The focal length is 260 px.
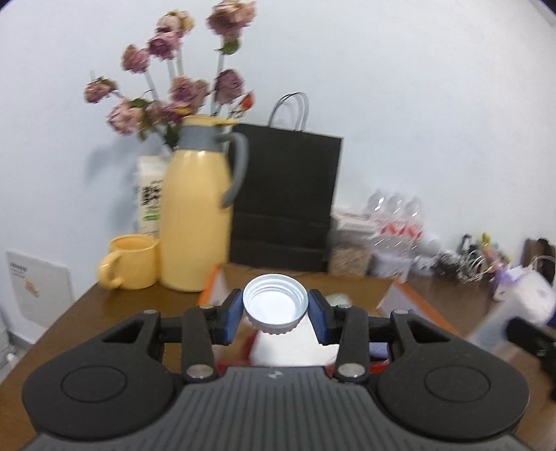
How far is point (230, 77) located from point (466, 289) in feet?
2.690

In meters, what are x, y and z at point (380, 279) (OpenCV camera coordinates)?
(0.192, 0.088, 0.449)

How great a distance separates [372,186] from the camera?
0.693 meters

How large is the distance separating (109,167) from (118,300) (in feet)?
1.460

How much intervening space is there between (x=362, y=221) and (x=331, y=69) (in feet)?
1.404

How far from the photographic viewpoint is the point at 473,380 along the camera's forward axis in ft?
0.144

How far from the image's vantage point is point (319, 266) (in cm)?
60.6

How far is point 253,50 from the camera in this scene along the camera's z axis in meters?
0.580

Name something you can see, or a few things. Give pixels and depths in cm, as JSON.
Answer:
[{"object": "red cardboard box", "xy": [414, 302], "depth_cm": 37.4}, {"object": "black paper bag", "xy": [285, 201], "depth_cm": 57.1}, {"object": "milk carton", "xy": [149, 198], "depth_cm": 48.2}, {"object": "yellow thermos jug", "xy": [198, 215], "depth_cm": 41.9}, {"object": "yellow mug", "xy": [130, 262], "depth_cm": 39.7}, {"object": "white screw cap", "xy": [275, 304], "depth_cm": 14.1}]

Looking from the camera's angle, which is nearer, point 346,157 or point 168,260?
point 168,260

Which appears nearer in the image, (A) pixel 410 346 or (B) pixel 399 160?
(A) pixel 410 346

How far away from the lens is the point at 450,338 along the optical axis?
0.069 metres

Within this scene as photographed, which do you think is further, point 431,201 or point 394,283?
point 431,201

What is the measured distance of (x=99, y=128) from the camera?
0.590 m

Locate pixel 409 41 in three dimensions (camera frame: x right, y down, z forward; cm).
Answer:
(41.7, -59.7, 57.0)

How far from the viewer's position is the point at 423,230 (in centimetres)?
73.2

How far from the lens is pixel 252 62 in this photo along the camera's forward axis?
58.9 centimetres

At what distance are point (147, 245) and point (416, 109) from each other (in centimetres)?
79.7
